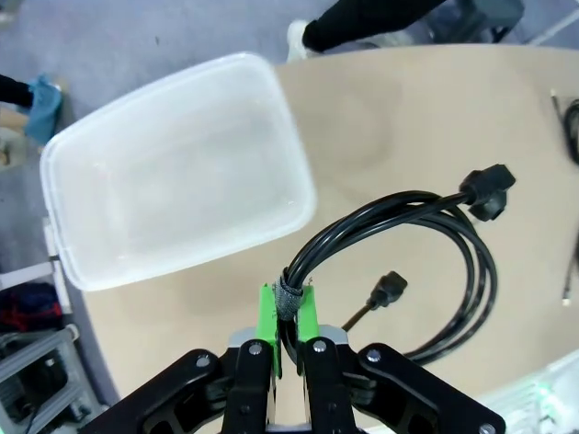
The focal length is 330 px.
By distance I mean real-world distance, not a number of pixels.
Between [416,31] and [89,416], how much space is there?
2.42 m

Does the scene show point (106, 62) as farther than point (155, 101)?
Yes

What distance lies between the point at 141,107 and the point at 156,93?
3.3 cm

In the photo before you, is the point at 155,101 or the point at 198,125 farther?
the point at 198,125

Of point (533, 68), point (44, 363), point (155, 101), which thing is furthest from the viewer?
point (44, 363)

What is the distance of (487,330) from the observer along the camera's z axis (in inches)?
18.10

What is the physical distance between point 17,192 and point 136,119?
5.443 feet

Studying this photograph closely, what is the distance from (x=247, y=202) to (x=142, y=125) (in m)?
0.18

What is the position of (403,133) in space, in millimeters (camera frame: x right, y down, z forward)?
(163, -119, 447)

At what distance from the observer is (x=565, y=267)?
0.45 metres

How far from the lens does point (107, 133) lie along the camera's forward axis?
39.5cm

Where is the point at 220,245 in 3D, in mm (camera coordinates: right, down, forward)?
(-88, 35, 416)

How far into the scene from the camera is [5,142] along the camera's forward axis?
4.583 ft

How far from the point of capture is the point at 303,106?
0.45 meters

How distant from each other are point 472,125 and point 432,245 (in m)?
0.19

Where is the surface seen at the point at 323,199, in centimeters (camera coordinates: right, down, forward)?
(4.7, -2.3, 45.7)

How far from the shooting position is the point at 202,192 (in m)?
0.46

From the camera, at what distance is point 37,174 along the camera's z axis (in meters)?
1.40

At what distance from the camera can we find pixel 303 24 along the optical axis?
115.8 cm

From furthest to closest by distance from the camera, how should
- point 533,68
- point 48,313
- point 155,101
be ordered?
point 48,313
point 533,68
point 155,101

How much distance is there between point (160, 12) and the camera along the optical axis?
1.32 meters

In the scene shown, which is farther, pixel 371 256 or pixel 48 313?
pixel 48 313

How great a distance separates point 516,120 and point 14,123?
69.91 inches
